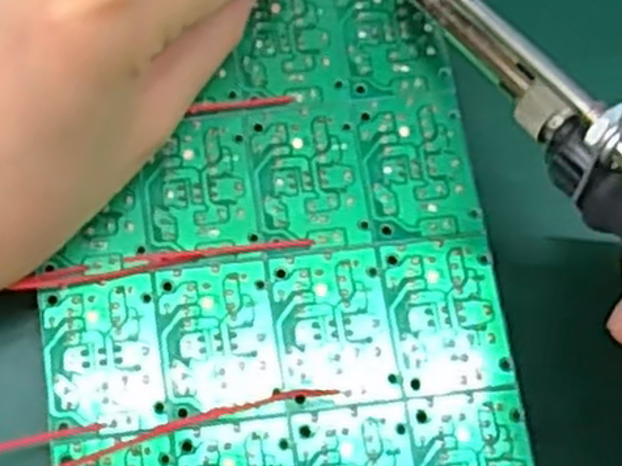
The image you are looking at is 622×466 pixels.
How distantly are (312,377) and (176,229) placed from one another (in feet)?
0.146

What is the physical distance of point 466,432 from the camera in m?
0.204

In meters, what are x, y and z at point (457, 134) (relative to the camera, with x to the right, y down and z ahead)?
(0.033, -0.023, 0.222)

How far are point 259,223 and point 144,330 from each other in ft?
0.117

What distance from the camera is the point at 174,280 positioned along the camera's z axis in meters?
0.202

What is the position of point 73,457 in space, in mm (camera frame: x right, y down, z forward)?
(-51, 47, 189)

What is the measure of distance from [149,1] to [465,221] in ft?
0.320

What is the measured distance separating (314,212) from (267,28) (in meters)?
0.047

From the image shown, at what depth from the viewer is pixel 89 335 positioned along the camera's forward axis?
195 millimetres

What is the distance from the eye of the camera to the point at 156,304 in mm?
200

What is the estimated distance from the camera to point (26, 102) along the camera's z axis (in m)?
0.149

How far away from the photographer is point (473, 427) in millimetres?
205

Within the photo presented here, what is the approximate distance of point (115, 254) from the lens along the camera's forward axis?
201 millimetres

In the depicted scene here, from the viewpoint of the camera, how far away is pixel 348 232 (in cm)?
21.2

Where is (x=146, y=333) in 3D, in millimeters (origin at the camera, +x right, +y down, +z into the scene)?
(-37, 22, 198)

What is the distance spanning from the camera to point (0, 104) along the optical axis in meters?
0.149
